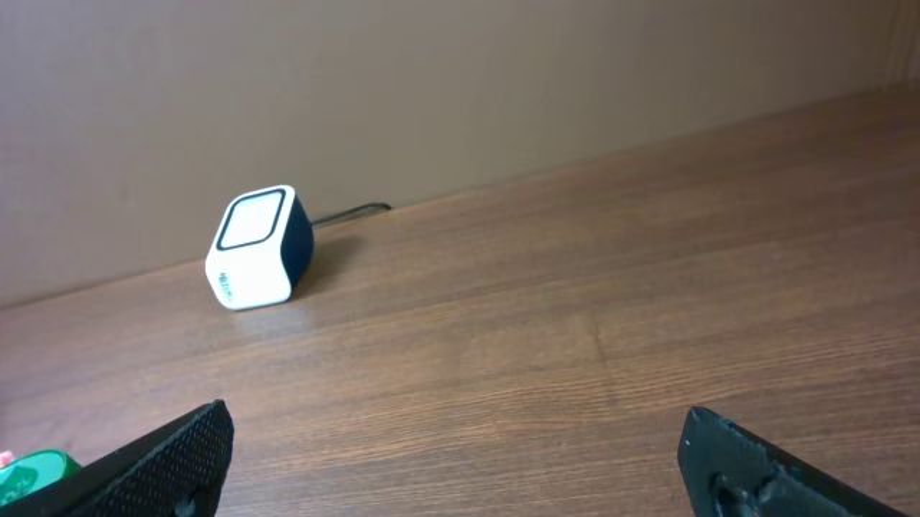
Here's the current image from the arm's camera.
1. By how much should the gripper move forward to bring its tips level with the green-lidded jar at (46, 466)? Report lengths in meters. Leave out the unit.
0.101
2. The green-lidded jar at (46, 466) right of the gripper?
nope
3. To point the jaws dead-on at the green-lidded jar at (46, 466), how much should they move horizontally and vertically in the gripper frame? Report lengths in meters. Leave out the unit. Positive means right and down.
[-0.215, 0.129]
